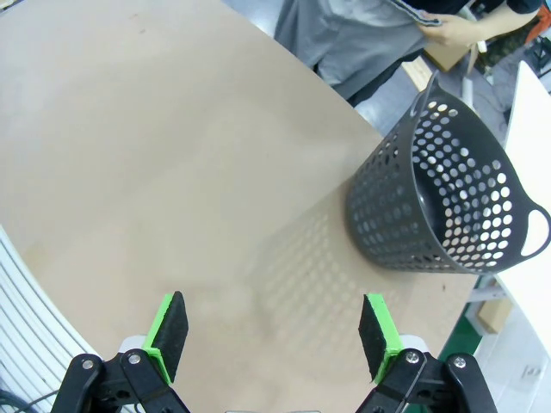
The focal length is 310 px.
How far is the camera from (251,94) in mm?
507

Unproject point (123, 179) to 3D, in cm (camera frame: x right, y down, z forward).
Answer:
(-22.0, -5.1, 41.3)

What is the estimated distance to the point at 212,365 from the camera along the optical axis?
386mm

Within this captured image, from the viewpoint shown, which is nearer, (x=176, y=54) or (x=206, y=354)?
(x=206, y=354)

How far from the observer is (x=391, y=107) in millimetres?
1892

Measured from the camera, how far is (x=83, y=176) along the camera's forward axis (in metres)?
0.396

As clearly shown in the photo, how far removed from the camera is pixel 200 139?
461mm

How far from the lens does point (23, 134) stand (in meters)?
0.378

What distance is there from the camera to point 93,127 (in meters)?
0.417

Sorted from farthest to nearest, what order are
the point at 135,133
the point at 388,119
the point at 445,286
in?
the point at 388,119, the point at 445,286, the point at 135,133

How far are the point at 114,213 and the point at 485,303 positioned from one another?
157.3 centimetres

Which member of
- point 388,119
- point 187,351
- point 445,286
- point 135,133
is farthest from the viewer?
point 388,119

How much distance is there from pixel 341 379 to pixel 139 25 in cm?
72.4

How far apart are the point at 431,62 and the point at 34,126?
2.781m

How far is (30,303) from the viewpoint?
44.1 centimetres

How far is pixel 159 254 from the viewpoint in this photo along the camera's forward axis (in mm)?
403

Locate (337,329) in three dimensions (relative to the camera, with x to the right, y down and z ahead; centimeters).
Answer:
(9.3, 17.5, 44.6)

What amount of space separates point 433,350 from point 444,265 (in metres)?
0.268

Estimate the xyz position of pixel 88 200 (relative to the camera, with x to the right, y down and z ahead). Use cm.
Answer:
(-26.8, -2.1, 39.1)

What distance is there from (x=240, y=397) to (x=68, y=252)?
31.5cm

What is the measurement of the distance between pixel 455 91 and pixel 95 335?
289.1cm

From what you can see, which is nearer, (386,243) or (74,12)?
(386,243)

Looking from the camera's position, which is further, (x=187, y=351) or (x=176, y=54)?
(x=176, y=54)
